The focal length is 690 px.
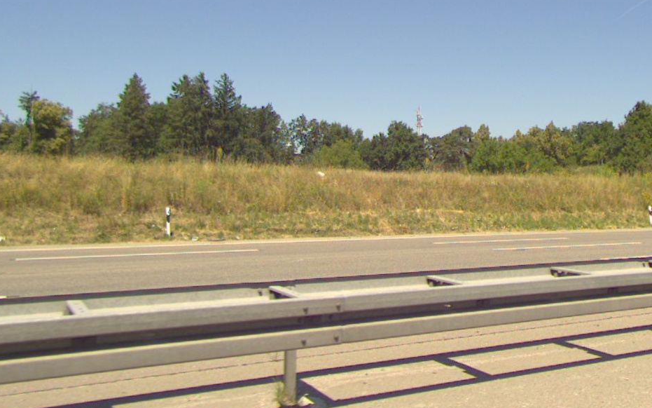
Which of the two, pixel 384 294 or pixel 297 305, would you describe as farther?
pixel 384 294

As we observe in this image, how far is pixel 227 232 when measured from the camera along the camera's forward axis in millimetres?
25180

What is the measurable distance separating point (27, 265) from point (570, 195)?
2800 centimetres

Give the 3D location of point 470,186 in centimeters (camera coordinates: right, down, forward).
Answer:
(702, -80, 3282)

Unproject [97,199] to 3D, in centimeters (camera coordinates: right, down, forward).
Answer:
(-792, -17, 2512)

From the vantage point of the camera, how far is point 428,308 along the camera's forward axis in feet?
15.4

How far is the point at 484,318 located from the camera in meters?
4.85

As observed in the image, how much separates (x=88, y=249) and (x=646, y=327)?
49.5ft

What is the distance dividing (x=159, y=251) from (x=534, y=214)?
2057 cm

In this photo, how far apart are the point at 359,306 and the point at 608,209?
34.0 m

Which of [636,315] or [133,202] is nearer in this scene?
[636,315]

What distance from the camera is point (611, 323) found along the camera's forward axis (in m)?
6.77

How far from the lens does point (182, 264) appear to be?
543 inches

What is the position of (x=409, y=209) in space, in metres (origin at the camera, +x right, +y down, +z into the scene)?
(3.66, 0.21, 29.86)

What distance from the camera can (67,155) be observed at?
27.1 meters

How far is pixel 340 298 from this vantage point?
4351 millimetres

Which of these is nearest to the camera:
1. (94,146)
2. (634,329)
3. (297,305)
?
(297,305)

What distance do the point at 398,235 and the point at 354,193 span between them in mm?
6466

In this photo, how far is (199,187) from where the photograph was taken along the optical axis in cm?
2674

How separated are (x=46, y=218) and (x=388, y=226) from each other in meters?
12.5

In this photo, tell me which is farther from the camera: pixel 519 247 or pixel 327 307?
pixel 519 247

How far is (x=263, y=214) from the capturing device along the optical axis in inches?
1058

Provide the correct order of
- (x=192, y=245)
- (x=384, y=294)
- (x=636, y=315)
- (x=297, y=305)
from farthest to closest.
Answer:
(x=192, y=245)
(x=636, y=315)
(x=384, y=294)
(x=297, y=305)
